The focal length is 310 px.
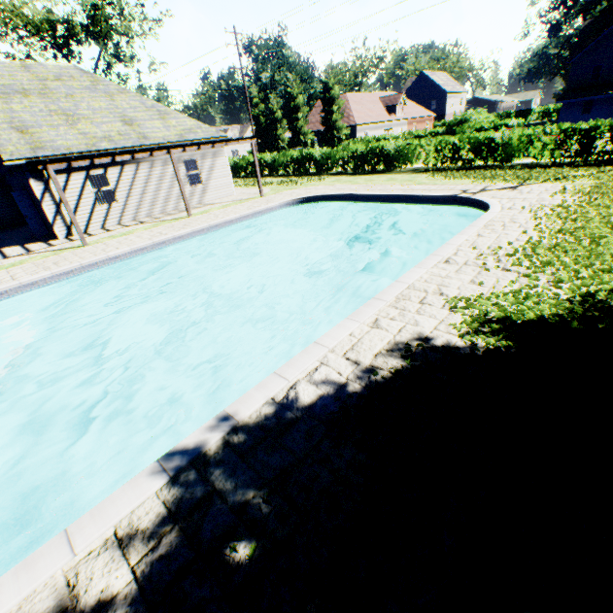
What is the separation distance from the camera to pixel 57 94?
15.6 metres

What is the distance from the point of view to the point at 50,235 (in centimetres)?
1602

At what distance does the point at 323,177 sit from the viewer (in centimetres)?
2353

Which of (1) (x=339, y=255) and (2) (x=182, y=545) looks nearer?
(2) (x=182, y=545)

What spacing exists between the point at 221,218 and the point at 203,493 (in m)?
13.3

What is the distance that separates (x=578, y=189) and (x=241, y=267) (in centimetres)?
1362

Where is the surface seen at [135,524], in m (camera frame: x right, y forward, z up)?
(-1.51, 2.74, -1.92)

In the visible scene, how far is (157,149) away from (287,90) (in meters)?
37.2

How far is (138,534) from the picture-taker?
2.66 metres

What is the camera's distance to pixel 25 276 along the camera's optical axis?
394 inches

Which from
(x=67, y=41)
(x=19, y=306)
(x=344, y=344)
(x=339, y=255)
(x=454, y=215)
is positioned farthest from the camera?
(x=67, y=41)

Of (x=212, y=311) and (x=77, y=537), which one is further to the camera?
(x=212, y=311)

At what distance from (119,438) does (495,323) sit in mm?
7496

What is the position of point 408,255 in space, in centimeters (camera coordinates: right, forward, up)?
(493, 1502, 249)

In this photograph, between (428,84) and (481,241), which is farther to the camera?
(428,84)

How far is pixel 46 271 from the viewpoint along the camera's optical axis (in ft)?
33.0

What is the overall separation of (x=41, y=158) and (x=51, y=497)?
14.1 m

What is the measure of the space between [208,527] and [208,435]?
96 centimetres

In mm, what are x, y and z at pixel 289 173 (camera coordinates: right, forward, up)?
(-1508, 28623, 12229)

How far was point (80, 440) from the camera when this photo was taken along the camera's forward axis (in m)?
6.63

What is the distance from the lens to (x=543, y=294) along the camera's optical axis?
5.11 meters

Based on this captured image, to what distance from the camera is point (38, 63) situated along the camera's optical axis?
53.3ft

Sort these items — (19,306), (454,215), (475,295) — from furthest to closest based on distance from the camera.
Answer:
(454,215) > (19,306) > (475,295)
